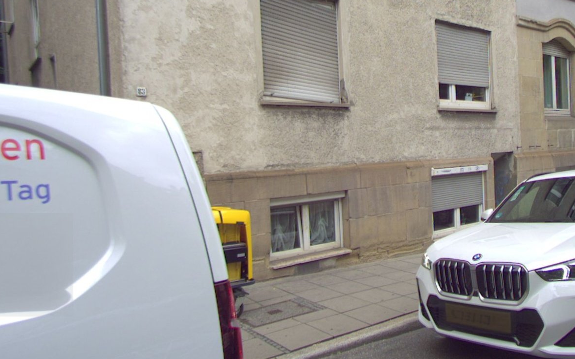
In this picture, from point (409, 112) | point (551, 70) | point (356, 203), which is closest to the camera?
point (356, 203)

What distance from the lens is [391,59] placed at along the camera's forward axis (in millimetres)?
8313

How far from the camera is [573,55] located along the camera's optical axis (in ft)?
40.4

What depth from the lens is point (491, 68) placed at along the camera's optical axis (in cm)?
1004

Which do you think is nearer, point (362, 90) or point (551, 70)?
point (362, 90)

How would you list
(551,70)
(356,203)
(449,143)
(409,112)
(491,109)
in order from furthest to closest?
(551,70), (491,109), (449,143), (409,112), (356,203)

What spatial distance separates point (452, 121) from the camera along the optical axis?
30.2 feet

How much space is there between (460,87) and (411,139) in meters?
3.60

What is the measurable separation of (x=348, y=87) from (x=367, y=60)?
0.63 meters

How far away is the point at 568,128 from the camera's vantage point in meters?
11.8

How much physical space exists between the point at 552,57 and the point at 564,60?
3.23 ft

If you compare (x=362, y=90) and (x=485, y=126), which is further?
(x=485, y=126)

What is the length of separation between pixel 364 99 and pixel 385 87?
55 cm

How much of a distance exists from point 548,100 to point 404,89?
6.02 m

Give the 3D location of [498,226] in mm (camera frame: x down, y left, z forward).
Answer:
(430, -1999, 4373)

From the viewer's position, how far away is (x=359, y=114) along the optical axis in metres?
7.95

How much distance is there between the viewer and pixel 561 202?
18.3ft

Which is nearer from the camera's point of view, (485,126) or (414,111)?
(414,111)

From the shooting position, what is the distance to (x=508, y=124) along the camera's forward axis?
1024 centimetres

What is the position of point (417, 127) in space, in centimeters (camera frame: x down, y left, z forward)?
(-91, -243, 869)

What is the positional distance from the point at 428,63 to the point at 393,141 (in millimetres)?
1729

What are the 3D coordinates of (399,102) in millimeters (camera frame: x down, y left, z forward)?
(-1321, -2022, 8414)

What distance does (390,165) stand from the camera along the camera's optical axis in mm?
8209
